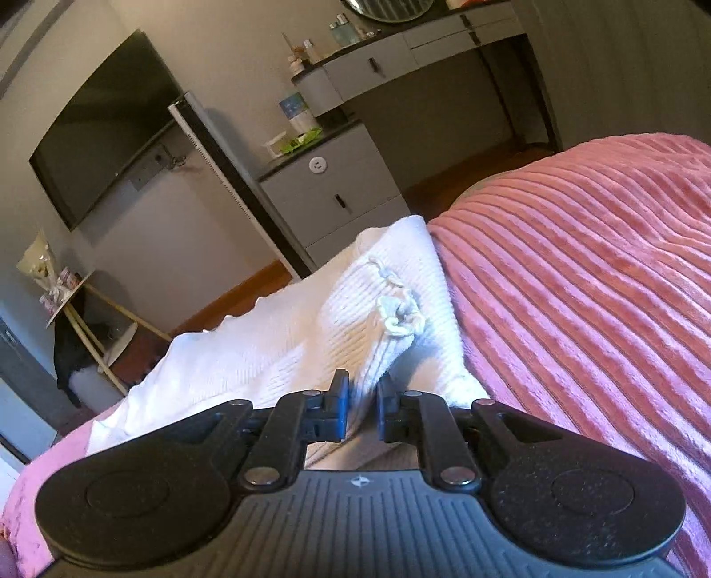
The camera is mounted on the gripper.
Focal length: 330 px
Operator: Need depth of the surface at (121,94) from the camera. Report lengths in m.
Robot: Roughly 1.002 meters
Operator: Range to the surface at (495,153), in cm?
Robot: Roughly 145.4 centimeters
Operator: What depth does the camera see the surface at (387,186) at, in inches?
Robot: Roughly 43.5 inches
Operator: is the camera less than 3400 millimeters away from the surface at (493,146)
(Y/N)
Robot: Y
